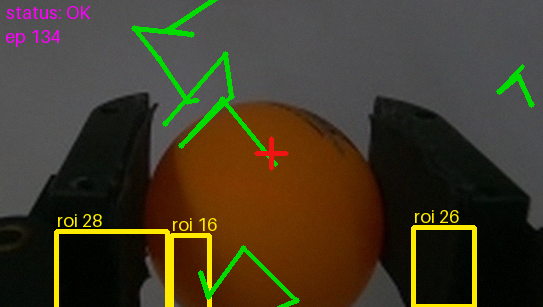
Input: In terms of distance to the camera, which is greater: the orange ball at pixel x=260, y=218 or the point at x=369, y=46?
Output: point at x=369, y=46
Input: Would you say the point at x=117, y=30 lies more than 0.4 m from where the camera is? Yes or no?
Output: no
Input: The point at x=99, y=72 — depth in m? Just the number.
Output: 0.233
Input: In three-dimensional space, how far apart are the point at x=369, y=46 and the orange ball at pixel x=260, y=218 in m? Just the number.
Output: 0.184
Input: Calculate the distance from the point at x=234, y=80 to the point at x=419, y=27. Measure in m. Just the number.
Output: 0.083
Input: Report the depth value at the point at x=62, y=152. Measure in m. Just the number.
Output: 0.221
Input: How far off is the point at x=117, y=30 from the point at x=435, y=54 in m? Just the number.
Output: 0.135
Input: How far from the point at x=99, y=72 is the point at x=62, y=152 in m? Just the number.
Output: 0.037
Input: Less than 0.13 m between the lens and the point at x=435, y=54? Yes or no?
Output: no
